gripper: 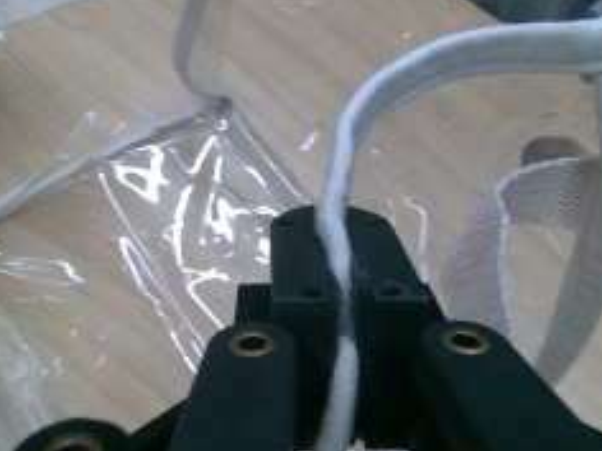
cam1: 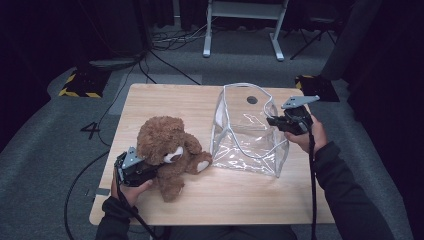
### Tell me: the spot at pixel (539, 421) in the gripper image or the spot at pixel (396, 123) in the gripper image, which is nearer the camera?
Going with the spot at pixel (539, 421) in the gripper image.

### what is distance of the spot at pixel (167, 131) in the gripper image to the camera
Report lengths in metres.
0.329 meters or so.

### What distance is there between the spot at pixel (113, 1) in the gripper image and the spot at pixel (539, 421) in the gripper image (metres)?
Roughly 0.393 meters.

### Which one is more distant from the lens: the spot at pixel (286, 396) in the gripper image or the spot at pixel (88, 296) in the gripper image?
The spot at pixel (88, 296) in the gripper image, by depth.

